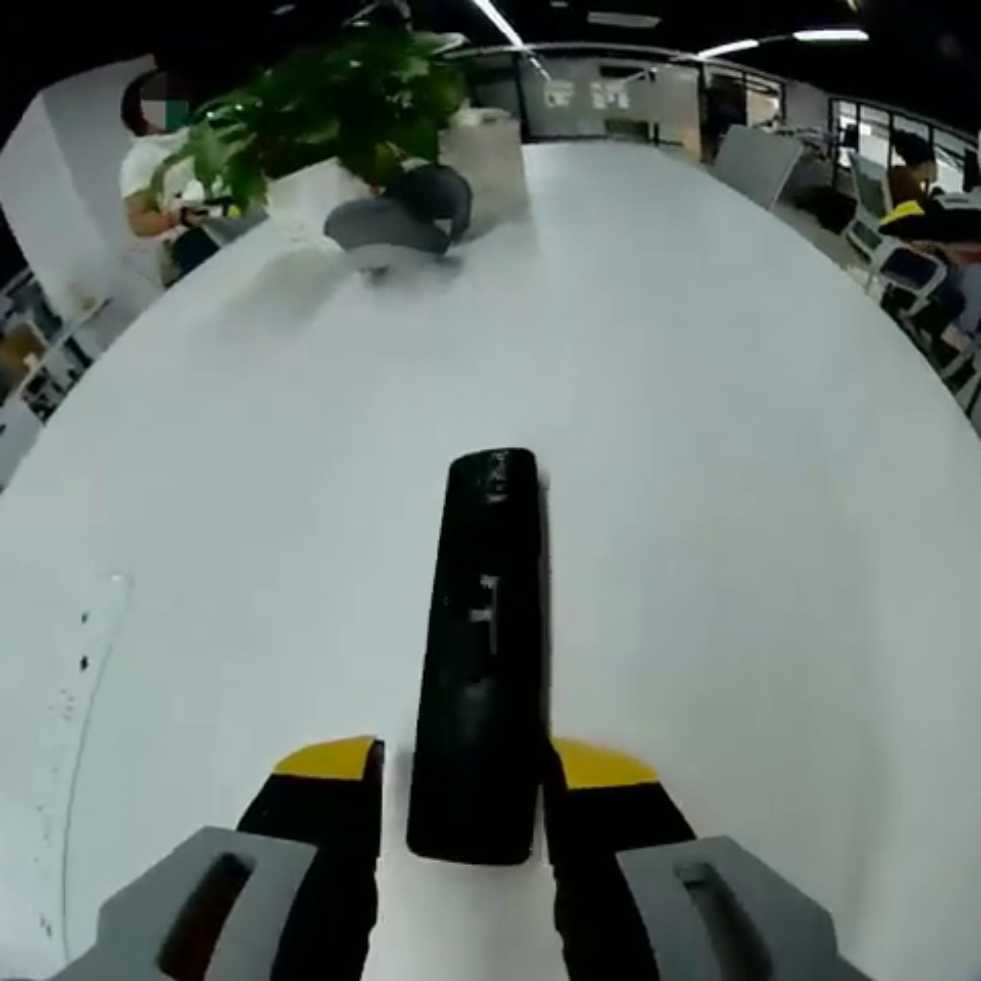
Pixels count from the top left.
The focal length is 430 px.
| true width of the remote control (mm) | 43 |
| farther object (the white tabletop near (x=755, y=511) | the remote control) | white tabletop |
